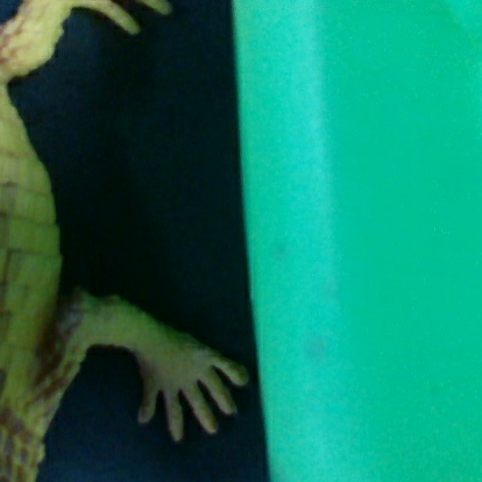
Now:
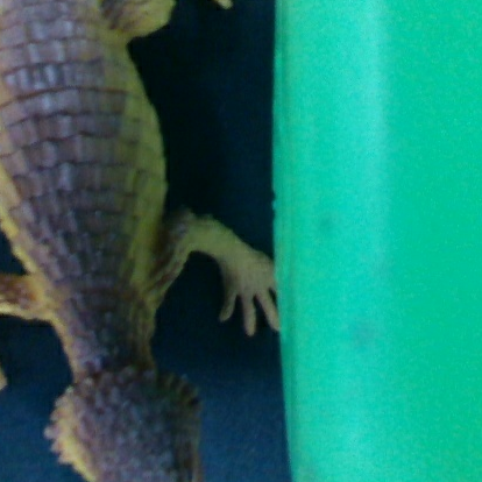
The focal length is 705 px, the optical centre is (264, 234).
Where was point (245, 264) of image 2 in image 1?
[165, 353]
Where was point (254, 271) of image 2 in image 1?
[178, 360]
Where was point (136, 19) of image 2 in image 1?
[10, 54]
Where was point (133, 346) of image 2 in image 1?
out of view
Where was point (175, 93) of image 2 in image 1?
[75, 142]
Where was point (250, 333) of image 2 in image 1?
[178, 438]
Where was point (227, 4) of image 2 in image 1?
[133, 29]
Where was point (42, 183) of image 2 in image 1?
out of view
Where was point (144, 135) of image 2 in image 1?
[21, 203]
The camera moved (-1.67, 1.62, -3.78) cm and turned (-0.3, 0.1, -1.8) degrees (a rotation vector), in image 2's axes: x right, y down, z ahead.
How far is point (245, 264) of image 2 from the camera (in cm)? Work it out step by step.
Same point in image 1: (165, 353)
Lens distortion: small
With the camera's turn undone = (165, 353) rotated by (0.3, -0.1, 1.8) degrees = (160, 346)
Disparity in x = 160 - 245 = -85 px
Pixels from centre = 160 - 264 = -104 px
Depth = (focal length * move right - pixels from centre * move ahead) / disparity = (705 * (-1.67) - (-104) * (-3.78)) / (-85) = (-1177.35 - 393.12) / (-85) = -1570.47 / (-85) = 18.5 cm
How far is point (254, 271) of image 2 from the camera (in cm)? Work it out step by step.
Same point in image 1: (178, 360)
Lens distortion: small
With the camera's turn undone = (178, 360) rotated by (0.3, -0.1, 1.8) degrees = (173, 353)
Disparity in y = 353 - 271 = 82 px
Pixels from centre = 353 - 234 = 119 px
Depth = (focal length * move down - pixels from centre * move ahead) / disparity = (705 * 1.62 - 119 * (-3.78)) / 82 = (1142.1 - (-449.82)) / 82 = 1591.92 / 82 = 19.4 cm
